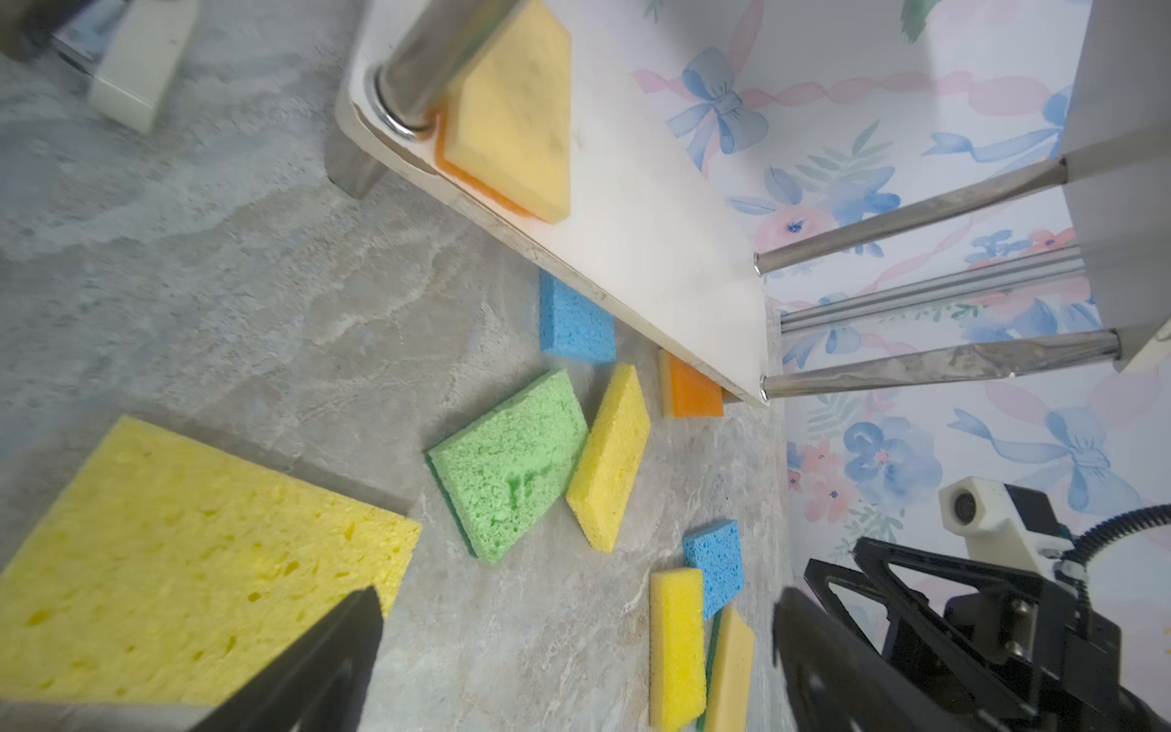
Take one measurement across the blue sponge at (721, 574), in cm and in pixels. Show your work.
Real span ≈ 8.7 cm
Opposite edges: (707, 529), (730, 600)
Span in pixels = sqrt((730 - 707)^2 + (600 - 529)^2) = 75 px
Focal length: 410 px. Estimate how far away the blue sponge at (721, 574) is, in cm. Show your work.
Distance from the camera = focal length * real span / span in pixels = 410 * 8.7 / 75 = 47.6 cm
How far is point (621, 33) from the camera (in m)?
0.456
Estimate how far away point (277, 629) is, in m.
0.161
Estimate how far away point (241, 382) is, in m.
0.177
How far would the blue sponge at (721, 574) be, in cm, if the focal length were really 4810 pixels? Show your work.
Distance from the camera = focal length * real span / span in pixels = 4810 * 8.7 / 75 = 558.0 cm
